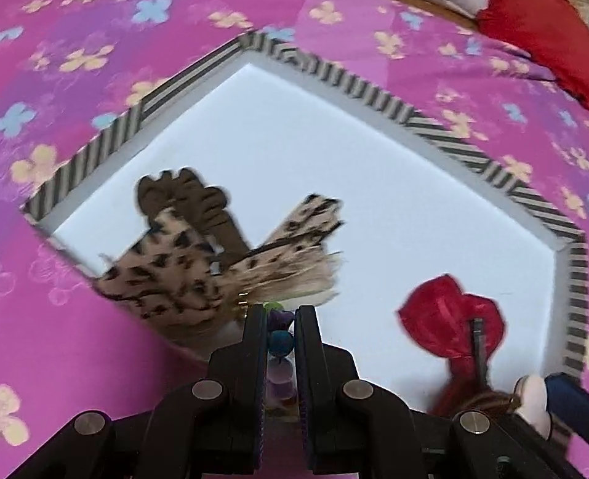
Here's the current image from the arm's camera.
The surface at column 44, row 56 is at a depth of 267 mm.
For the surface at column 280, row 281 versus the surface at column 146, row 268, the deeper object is the surface at column 280, row 281.
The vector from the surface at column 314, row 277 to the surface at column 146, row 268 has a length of 99 mm.
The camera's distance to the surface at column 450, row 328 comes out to 205 mm.
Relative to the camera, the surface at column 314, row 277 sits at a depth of 202 mm.
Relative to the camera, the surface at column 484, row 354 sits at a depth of 192 mm.
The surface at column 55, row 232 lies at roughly 189 mm from the camera.
